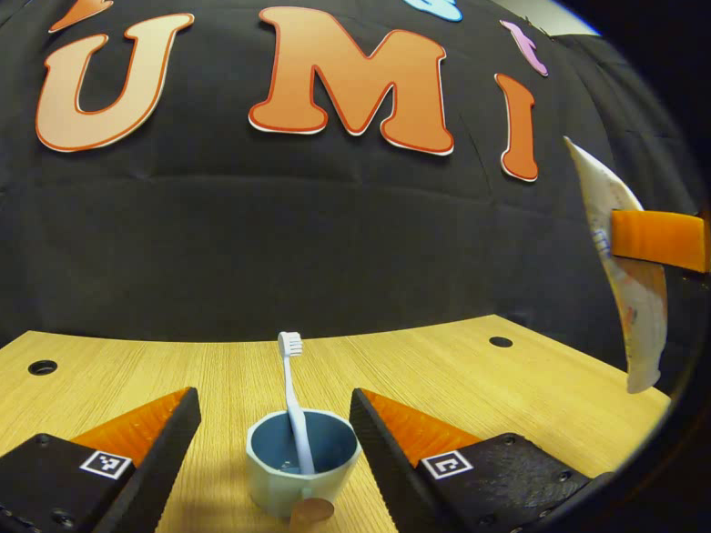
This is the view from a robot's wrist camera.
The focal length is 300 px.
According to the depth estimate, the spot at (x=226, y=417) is 11.9 inches from the camera.
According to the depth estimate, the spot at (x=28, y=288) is 11.4 inches from the camera.
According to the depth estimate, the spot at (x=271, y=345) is 20.7 inches from the camera.
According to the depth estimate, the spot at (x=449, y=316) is 28.4 inches from the camera.
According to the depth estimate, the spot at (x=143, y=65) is 10.8 inches from the camera.
